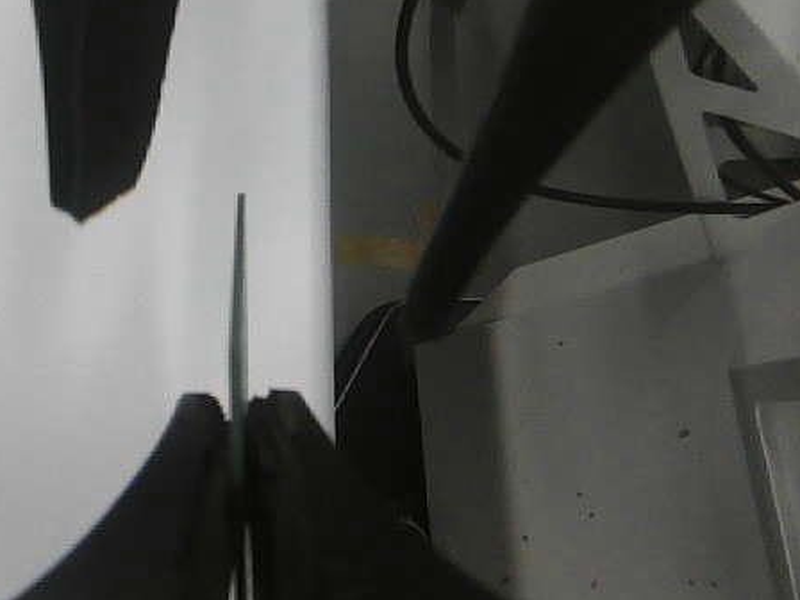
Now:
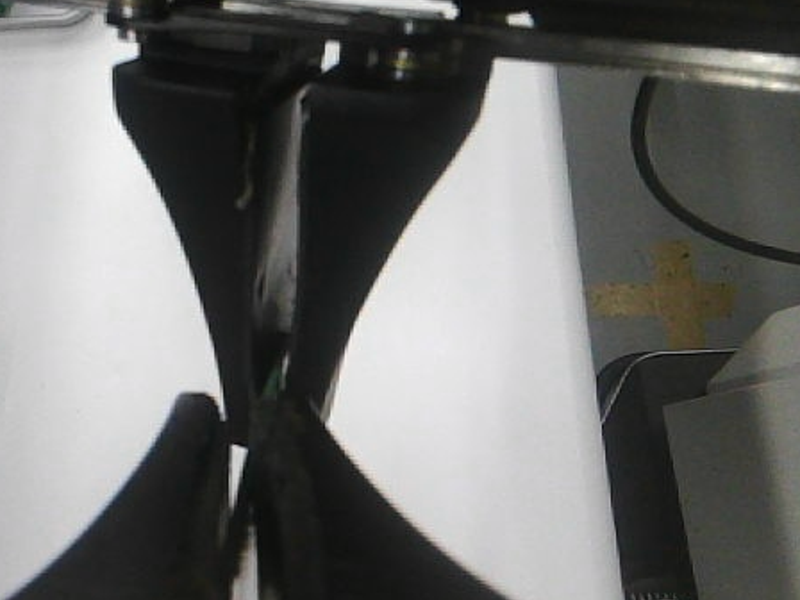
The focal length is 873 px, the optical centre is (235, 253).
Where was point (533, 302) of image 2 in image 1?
[287, 167]
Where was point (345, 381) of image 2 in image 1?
[96, 231]
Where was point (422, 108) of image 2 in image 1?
moved
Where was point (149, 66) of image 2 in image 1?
moved
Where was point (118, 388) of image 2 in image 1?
out of view
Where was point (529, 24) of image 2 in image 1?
moved
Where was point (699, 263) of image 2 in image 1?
hidden
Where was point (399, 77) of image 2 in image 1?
moved
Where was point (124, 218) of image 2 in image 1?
out of view
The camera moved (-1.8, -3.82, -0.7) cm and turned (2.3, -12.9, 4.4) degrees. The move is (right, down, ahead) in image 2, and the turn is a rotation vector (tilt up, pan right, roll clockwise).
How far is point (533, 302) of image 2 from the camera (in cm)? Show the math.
Same point in image 1: (287, 167)
Lens distortion: small
Corrected for the turn = (287, 167) rotated by (-2.3, 12.9, -4.4) degrees = (484, 188)
Parallax in y = 188 - 302 = -114 px
Pixels from centre = 188 - 253 = -65 px
Depth = (focal length * move down - pixels from centre * move ahead) / parallax = (873 * (-3.82) - (-65) * (-0.7)) / (-114) = (-3334.86 - 45.5) / (-114) = -3380.36 / (-114) = 29.7 cm
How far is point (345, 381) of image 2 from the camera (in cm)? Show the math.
Same point in image 1: (96, 231)
Lens distortion: small
Corrected for the turn = (96, 231) rotated by (-2.3, 12.9, -4.4) degrees = (294, 269)
Parallax in y = 269 - 381 = -112 px
Pixels from centre = 269 - 253 = 16 px
Depth = (focal length * move down - pixels from centre * move ahead) / parallax = (873 * (-3.82) - 16 * (-0.7)) / (-112) = (-3334.86 - (-11.2)) / (-112) = -3323.66 / (-112) = 29.7 cm
